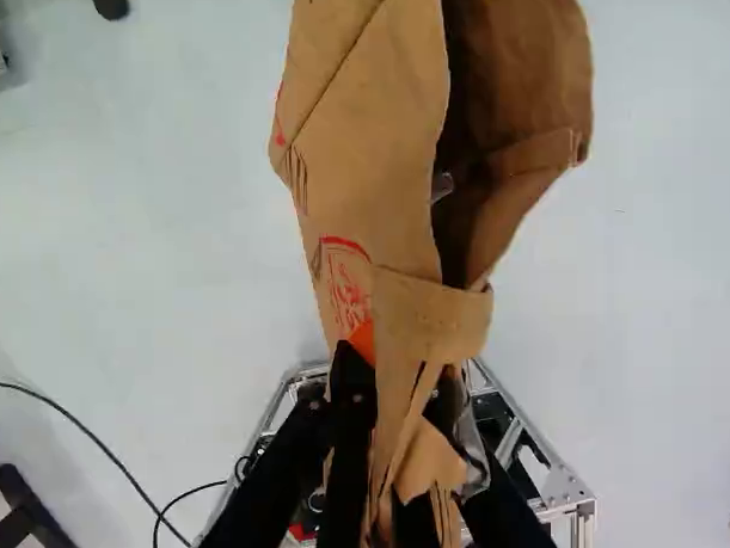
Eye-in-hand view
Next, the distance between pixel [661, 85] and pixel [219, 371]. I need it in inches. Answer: approx. 59.0in
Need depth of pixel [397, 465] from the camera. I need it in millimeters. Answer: approx. 97mm
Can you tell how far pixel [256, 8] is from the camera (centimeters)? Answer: approx. 69.3cm
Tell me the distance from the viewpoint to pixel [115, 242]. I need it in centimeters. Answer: approx. 82.5cm
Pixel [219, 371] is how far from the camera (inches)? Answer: approx. 35.9in
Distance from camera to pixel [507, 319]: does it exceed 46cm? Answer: yes
